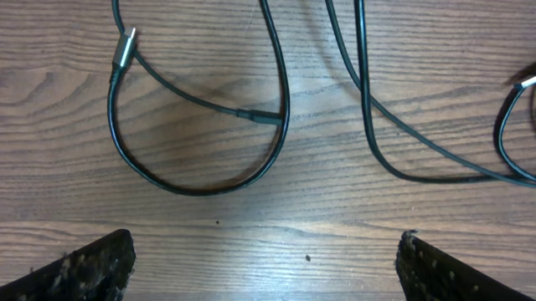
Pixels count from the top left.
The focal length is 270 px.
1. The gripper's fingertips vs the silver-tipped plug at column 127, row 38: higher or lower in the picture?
lower
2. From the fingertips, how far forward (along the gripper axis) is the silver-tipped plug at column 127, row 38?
13.3cm
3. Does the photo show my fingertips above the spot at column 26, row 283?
yes
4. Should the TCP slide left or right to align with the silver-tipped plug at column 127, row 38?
left
